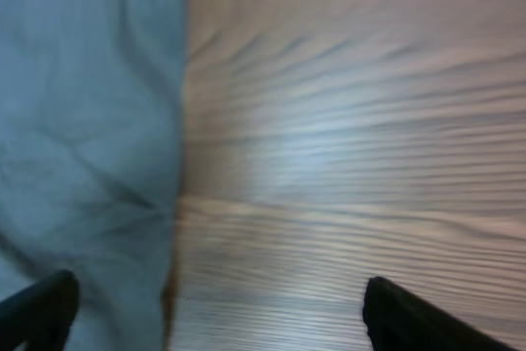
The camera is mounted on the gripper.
[request] What's the forward offset of the grey cloth at column 48, row 76 from the fingertips along the tool axis? Give it in cm. Format: JSON
[reply] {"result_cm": 13.1}
[request] In which direction and by how much should the end effector translate sideways to align with the grey cloth at column 48, row 76? Give it in cm. Format: JSON Positive means right.
[reply] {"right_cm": -10.8}
